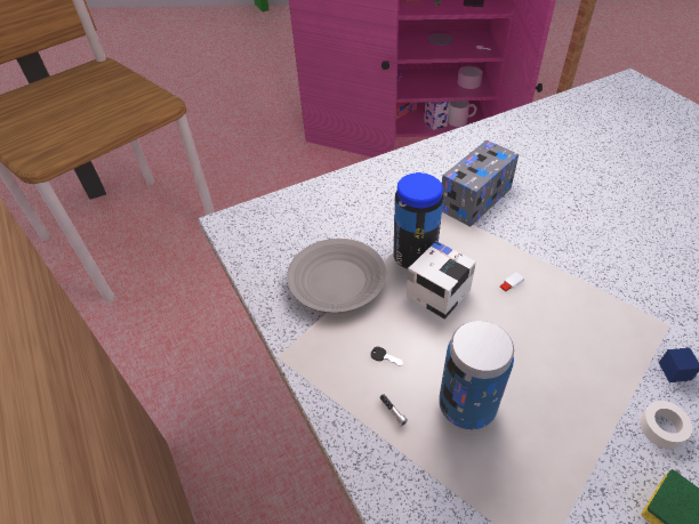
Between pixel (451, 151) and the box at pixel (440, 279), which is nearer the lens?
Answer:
The box at pixel (440, 279)
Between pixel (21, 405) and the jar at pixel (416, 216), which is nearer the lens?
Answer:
Pixel (21, 405)
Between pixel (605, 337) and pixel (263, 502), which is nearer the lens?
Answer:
Pixel (605, 337)
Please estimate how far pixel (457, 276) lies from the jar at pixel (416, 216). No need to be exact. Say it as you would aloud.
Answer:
Ten centimetres
